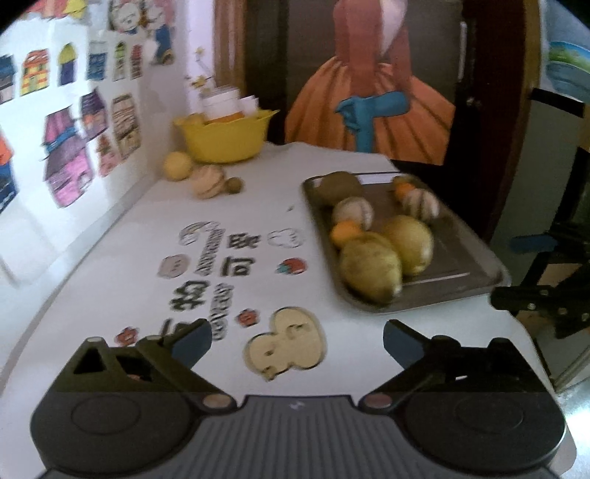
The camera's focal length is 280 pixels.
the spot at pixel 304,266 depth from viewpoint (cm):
28
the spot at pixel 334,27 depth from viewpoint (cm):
62
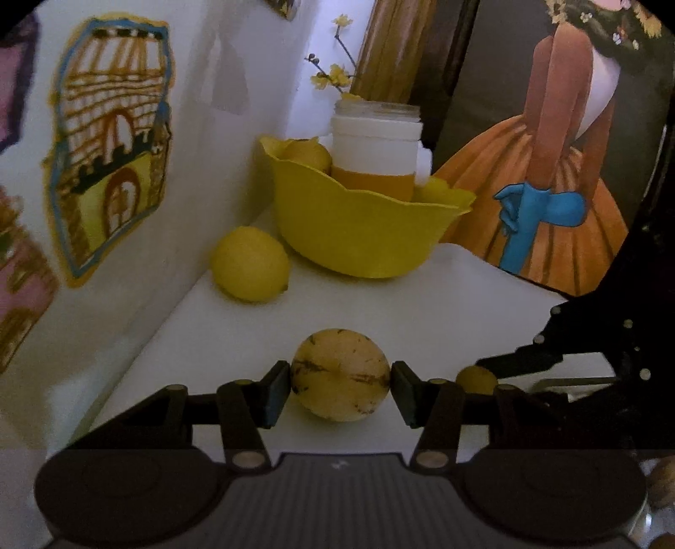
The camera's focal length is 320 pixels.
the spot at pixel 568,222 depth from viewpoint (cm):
58
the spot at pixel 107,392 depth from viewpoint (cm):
13
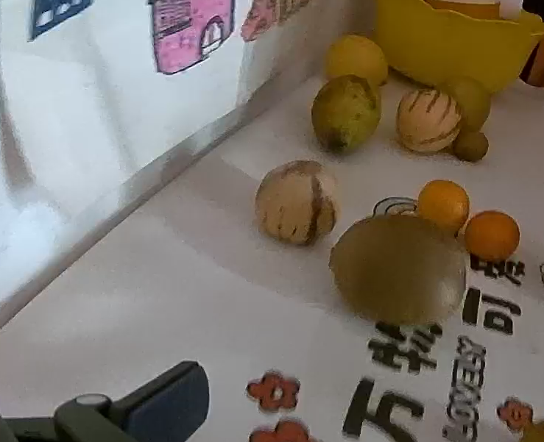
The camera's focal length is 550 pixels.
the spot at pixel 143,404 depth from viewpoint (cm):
11
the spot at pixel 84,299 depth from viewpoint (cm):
24
